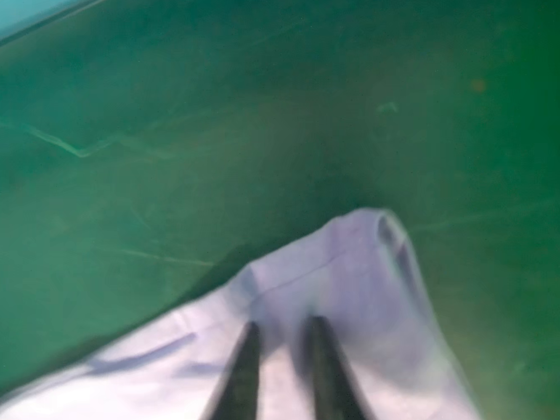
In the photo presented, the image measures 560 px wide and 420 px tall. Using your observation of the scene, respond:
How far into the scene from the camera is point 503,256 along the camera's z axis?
0.286 feet

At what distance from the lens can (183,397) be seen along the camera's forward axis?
10.7 cm

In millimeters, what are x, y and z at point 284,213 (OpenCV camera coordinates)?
(2, 1, 98)

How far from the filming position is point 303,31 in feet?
0.30

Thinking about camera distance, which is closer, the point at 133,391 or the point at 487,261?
the point at 487,261

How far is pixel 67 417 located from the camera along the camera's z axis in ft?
0.39

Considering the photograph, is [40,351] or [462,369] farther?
[40,351]

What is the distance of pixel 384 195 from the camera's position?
9.1cm

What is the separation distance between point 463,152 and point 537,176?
21mm

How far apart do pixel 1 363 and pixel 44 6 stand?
0.14 meters

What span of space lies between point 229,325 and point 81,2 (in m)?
0.13

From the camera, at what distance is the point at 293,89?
0.09 metres

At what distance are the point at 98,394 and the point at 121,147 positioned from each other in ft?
0.29

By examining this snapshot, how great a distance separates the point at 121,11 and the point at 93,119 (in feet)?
0.13

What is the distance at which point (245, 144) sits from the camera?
0.10m

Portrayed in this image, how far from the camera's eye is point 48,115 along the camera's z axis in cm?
11.0

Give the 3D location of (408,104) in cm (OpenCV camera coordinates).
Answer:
(4.1, -3.2, 8.8)

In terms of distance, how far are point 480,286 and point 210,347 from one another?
0.09 m

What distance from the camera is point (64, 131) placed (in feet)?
0.36

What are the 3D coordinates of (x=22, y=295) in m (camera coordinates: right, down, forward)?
(-0.105, 0.032, 0.119)

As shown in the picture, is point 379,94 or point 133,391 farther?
point 133,391
